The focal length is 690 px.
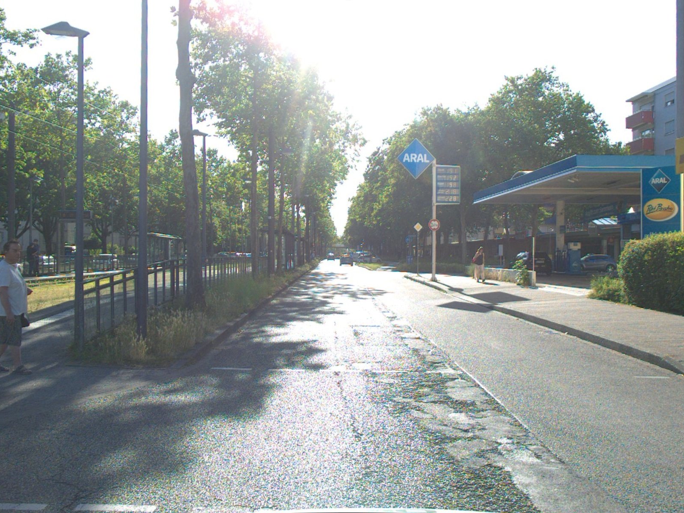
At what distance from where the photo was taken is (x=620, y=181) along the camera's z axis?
1342 inches

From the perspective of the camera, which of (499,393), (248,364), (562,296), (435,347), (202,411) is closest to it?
(202,411)

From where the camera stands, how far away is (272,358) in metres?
10.1

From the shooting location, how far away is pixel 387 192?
7886 centimetres

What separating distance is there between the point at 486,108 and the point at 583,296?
4767 centimetres

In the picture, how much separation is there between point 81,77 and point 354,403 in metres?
6.37

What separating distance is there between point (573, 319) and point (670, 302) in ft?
11.4

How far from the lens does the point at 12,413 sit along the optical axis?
657cm

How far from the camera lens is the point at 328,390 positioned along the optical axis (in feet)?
25.4

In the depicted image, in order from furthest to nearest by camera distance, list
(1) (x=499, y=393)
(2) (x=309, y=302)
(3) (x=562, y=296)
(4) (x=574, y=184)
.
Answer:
(4) (x=574, y=184), (3) (x=562, y=296), (2) (x=309, y=302), (1) (x=499, y=393)

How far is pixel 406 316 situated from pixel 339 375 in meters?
8.78

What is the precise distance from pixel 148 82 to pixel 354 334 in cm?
573

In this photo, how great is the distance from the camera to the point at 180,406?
22.5 ft

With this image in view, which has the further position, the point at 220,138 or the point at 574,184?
the point at 220,138

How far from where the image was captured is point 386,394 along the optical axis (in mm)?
7545

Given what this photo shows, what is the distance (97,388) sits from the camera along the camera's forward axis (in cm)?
774

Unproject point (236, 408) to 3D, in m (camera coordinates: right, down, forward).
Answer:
(-1.03, 1.42, 6.78)

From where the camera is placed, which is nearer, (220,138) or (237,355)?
(237,355)

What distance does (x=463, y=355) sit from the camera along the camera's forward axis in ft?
34.8

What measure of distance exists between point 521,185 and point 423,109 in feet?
144

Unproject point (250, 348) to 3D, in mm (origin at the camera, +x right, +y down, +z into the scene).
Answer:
(-1449, 1389, 10972)

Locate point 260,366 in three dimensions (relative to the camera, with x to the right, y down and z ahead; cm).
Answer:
(-111, 142, 944)

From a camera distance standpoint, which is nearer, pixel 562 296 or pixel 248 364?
pixel 248 364
